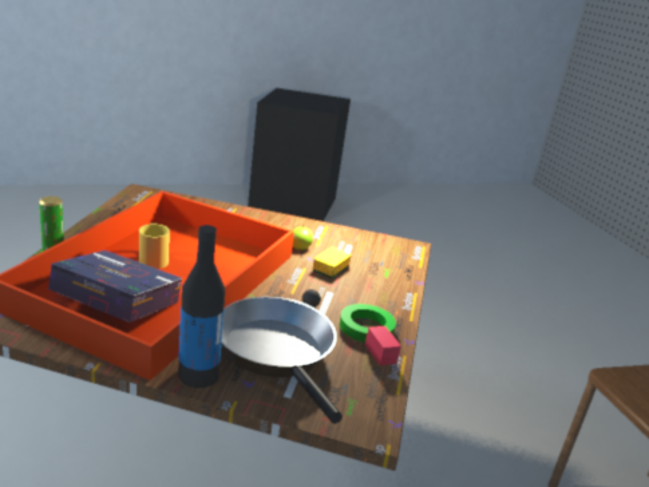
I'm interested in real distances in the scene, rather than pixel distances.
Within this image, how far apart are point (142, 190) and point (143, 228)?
0.445m

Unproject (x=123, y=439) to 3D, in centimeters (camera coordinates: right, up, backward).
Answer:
(-66.6, -65.5, -214.4)

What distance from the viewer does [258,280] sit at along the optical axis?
1528 millimetres

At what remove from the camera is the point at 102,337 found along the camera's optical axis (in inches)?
46.67

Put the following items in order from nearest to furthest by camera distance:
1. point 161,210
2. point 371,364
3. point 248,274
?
point 371,364 < point 248,274 < point 161,210

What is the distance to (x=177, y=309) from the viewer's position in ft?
4.560

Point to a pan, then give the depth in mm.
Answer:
(280, 341), 1340 mm

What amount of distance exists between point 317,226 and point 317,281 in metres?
0.315

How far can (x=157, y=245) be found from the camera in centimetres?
150.3

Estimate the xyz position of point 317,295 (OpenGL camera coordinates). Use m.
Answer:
(-0.016, -0.113, -1.463)

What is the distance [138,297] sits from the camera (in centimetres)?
125.7

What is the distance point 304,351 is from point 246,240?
1.555ft

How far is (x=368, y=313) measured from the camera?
1470 mm

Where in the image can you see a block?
(383,345)

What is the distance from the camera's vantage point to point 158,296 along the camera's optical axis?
4.358 ft

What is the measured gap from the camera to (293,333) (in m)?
1.373

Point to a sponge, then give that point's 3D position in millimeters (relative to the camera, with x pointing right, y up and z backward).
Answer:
[331, 262], at (14, -47, -1612)

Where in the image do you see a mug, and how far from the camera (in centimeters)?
(154, 245), 150.1 centimeters

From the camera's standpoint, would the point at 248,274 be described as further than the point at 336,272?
No

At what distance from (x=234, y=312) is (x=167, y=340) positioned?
0.664 feet
